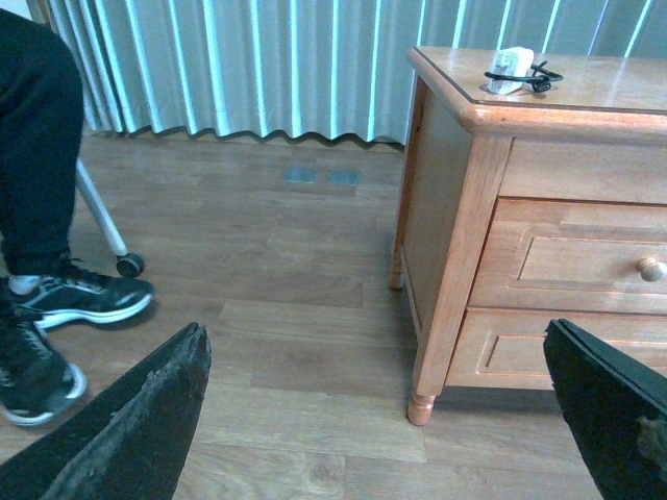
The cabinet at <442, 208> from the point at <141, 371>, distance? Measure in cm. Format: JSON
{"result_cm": 48.5}
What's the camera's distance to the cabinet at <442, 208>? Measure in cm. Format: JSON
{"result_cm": 52.3}
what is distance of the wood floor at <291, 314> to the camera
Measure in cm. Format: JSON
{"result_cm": 89.3}
